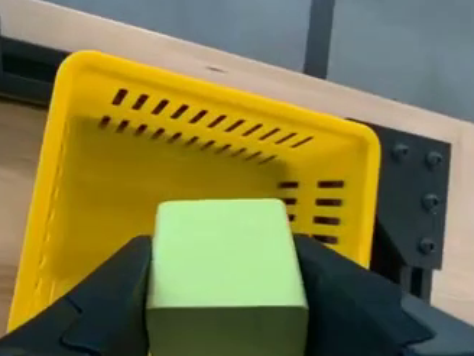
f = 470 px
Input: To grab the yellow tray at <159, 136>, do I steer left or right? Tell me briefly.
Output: That's left.
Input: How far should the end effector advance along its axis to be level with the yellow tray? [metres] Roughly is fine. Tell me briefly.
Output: About 0.09 metres along the axis.
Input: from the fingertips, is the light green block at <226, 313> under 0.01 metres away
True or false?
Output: false
